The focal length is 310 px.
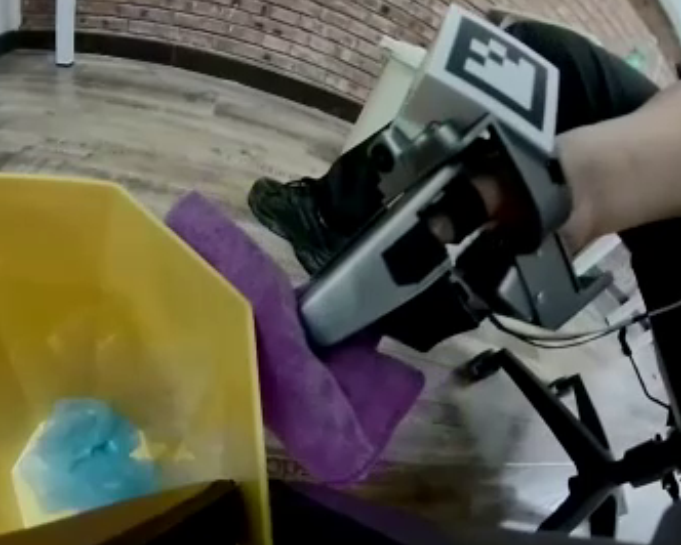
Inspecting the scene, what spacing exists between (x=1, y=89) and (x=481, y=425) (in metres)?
1.618

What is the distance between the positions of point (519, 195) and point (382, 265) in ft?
0.231

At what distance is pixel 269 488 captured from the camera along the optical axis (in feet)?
0.270

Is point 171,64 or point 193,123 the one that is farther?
point 171,64

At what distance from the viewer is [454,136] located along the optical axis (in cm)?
15.0

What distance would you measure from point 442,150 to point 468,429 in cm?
57.7

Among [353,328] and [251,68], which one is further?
[251,68]

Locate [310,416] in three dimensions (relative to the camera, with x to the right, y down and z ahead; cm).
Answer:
(-1.1, 6.2, 12.5)

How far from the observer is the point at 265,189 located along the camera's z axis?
639 mm

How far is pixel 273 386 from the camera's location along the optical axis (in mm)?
124

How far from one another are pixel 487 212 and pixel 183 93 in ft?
3.810

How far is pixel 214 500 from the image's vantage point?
0.069 metres

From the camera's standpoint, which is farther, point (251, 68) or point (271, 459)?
point (251, 68)

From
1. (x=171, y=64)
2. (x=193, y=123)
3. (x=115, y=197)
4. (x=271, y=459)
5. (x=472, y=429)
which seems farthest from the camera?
(x=171, y=64)

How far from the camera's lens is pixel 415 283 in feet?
0.450

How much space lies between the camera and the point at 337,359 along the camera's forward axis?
14.4 centimetres

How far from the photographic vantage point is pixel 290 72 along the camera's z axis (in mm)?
1251

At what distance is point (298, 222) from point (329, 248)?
8.1 cm

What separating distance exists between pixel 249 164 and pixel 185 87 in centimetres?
56.1

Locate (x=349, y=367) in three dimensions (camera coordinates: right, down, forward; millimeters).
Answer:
(6, 44, 144)

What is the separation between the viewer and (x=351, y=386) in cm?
14.1

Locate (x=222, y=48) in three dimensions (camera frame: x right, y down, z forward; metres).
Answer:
(-0.415, -0.955, 1.126)

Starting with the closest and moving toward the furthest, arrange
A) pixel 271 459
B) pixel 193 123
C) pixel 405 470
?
pixel 271 459 → pixel 405 470 → pixel 193 123
